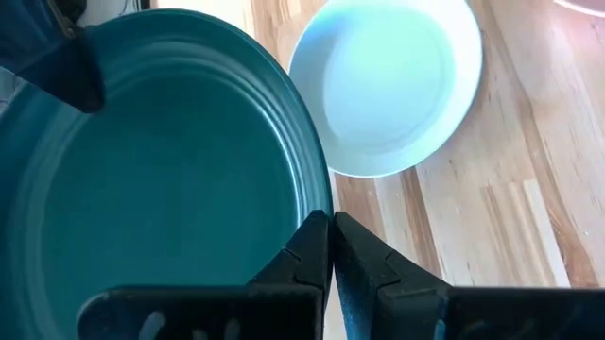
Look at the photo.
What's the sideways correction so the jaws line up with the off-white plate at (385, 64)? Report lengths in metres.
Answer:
The lateral move that lines the hand up with the off-white plate at (385, 64) is 0.071 m right.
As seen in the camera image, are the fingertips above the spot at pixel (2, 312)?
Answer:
Yes.
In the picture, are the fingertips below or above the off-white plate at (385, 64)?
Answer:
The fingertips appear below the off-white plate at (385, 64) in the picture.
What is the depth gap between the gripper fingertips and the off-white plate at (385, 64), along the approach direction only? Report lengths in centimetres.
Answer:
The fingertips would draw even with the off-white plate at (385, 64) after a forward move of 23.3 cm.
